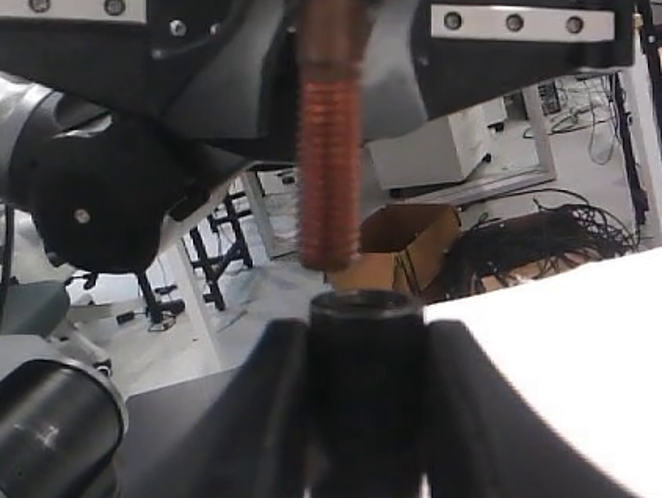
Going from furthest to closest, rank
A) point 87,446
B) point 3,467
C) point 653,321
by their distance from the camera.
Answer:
point 653,321
point 87,446
point 3,467

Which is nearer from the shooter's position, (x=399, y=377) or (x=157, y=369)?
(x=399, y=377)

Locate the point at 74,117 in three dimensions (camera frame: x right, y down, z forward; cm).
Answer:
(-9.4, -4.8, 28.3)

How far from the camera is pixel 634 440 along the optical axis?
477mm

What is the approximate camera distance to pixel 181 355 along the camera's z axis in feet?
7.878

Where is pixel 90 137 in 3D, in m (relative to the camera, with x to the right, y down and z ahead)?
(-0.080, -0.037, 0.258)

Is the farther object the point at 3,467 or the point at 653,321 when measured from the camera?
the point at 653,321

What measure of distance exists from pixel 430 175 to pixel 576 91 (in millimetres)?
867

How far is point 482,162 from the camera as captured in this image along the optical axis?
128.51 inches

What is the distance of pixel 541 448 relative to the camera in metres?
0.083

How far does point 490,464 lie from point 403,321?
0.091 ft

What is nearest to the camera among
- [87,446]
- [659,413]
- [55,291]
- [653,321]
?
[87,446]

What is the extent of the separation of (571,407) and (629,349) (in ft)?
0.241

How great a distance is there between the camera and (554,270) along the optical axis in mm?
1858

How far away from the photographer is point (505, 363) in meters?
0.590

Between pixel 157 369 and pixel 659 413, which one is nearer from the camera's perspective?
pixel 659 413

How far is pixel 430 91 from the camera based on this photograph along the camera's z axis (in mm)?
186

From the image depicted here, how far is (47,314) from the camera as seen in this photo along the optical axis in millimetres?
2089

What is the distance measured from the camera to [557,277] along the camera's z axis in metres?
0.686

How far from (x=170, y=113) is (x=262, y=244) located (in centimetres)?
298.1

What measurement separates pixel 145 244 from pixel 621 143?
2179 mm

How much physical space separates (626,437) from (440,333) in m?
0.417

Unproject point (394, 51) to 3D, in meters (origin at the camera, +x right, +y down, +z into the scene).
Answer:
(0.010, -0.031, 0.117)
